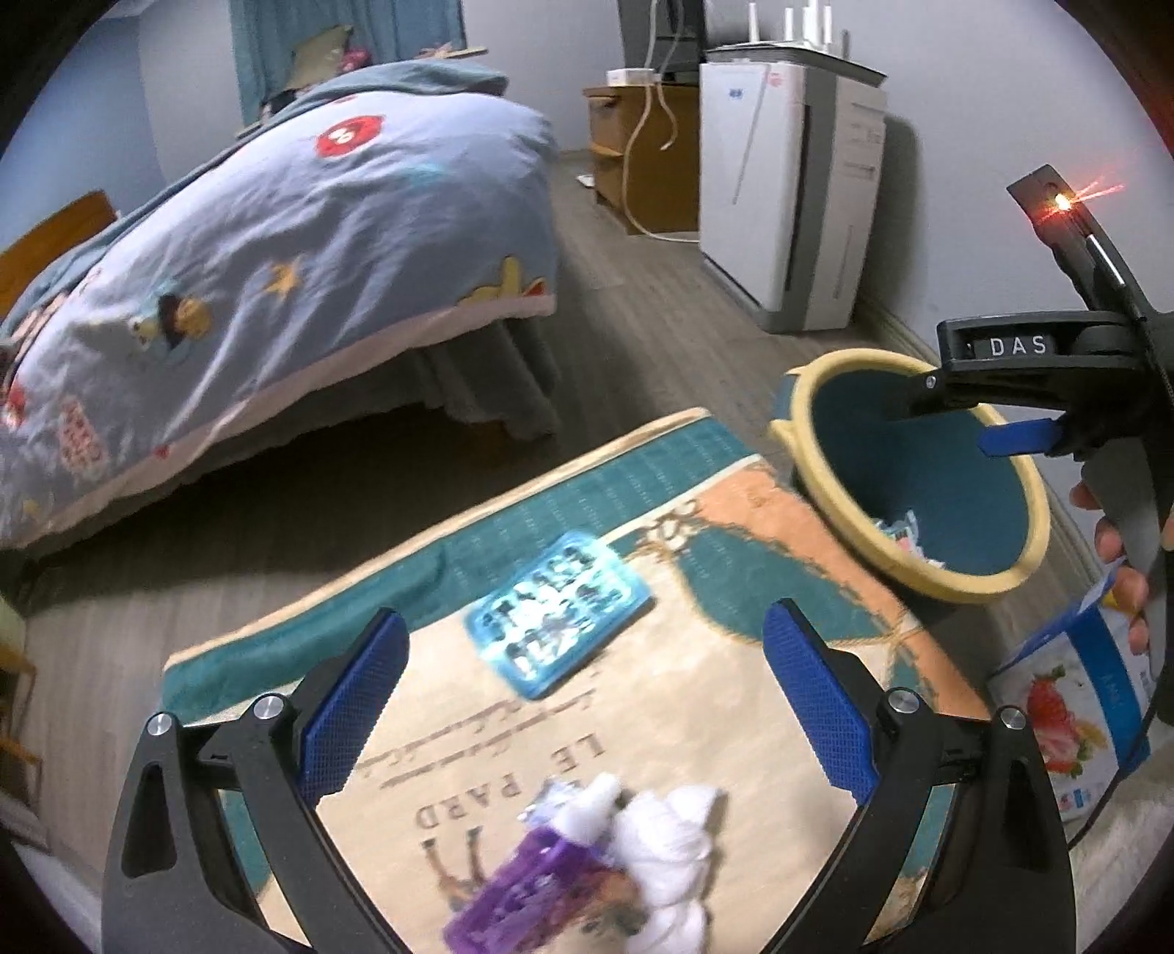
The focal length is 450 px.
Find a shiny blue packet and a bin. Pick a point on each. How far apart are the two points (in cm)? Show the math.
Shiny blue packet: pixel (557, 624), depth ≈ 24.6 cm
Bin: pixel (910, 470), depth ≈ 41.0 cm
Offset in the image plane ≈ 39.0 cm
Depth offset = 41.0 - 24.6 = 16.4 cm
Distance = √(offset in the image plane² + depth offset²) = √(39.0² + 16.4²) = 42.3 cm
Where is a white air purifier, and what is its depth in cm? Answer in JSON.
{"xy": [793, 183], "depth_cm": 60.1}
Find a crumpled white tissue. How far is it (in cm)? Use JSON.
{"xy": [672, 843], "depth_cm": 14.4}
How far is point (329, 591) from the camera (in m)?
0.269
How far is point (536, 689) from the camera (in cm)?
22.7
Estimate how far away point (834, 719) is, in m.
0.069
